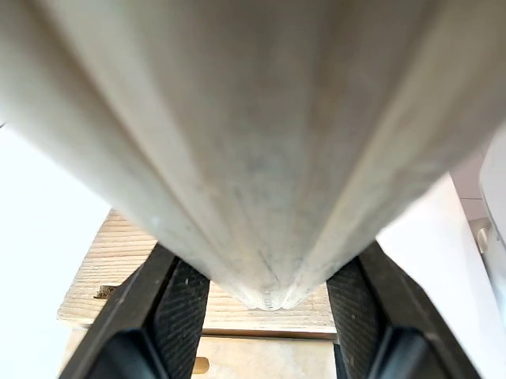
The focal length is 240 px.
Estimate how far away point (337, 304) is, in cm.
7.5
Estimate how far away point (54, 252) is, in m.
0.285
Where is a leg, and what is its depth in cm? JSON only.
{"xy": [261, 134], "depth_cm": 3.9}
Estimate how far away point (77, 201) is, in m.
0.332
